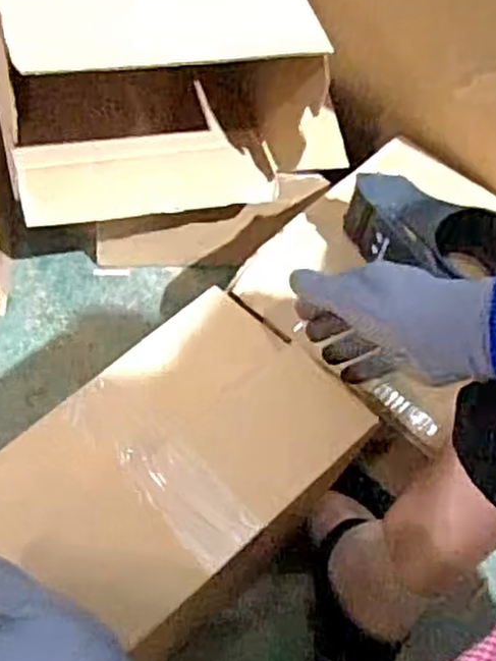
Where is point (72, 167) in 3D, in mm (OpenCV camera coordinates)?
(-173, -157, 692)

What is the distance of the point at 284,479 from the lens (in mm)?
428

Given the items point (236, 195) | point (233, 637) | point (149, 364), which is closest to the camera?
point (149, 364)

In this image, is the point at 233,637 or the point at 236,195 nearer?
the point at 233,637

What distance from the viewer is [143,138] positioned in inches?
28.99

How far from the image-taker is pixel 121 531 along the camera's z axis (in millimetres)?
397

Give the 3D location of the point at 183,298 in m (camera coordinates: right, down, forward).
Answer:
(-0.078, -0.034, 0.834)

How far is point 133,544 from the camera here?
39.5 cm

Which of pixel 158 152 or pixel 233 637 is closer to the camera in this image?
pixel 233 637

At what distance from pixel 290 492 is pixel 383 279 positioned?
141 millimetres

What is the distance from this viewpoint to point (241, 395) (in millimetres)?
458

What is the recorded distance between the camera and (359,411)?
462mm

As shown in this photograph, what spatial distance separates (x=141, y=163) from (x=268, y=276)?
0.177m

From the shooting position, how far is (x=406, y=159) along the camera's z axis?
783 mm

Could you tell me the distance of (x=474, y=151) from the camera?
0.769 m

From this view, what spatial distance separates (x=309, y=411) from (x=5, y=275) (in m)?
0.472

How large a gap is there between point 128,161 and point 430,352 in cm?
40.5

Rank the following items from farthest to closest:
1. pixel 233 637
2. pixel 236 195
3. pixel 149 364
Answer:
pixel 236 195, pixel 233 637, pixel 149 364

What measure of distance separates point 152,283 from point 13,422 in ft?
0.757

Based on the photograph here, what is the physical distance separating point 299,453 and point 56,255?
49.0 cm

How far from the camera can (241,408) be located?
0.453 metres

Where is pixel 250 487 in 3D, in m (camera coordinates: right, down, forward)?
(0.000, 0.095, 0.421)
